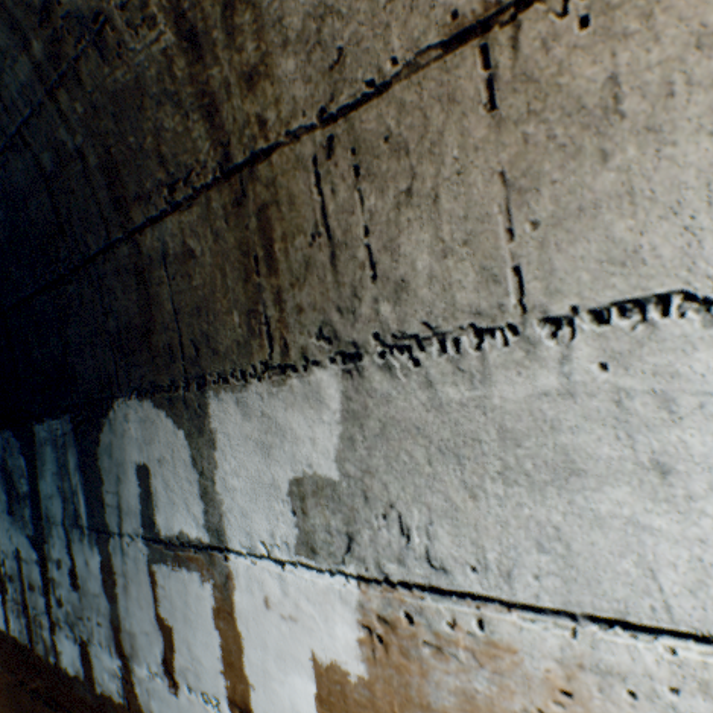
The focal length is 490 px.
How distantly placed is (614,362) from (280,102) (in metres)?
0.60

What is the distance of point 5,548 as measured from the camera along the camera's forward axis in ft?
6.15

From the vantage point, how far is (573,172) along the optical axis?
19.9 inches

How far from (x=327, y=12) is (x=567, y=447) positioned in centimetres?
63

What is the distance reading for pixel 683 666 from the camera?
1.45ft

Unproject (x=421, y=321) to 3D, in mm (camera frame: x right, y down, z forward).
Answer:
(87, -43, 637)

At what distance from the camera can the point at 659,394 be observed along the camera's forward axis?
0.46 meters

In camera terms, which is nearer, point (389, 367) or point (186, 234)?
point (389, 367)

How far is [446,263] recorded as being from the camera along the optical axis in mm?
610

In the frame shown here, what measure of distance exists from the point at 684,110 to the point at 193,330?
832mm

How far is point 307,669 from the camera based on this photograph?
0.80 metres

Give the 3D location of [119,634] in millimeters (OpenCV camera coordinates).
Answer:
(-628, 745, 1280)

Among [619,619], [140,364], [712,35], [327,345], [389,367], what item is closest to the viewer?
[712,35]

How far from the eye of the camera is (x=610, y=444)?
1.60ft

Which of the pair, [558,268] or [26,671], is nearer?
[558,268]

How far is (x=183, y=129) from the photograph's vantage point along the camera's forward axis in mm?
905

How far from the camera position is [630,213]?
1.56 feet

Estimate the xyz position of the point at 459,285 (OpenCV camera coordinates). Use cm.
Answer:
(13, -9, 60)

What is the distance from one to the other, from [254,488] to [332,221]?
1.59 feet

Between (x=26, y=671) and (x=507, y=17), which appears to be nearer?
(x=507, y=17)

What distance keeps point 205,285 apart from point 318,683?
2.40ft

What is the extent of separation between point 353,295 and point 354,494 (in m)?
0.30

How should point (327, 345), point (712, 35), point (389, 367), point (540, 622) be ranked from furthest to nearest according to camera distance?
point (327, 345) → point (389, 367) → point (540, 622) → point (712, 35)
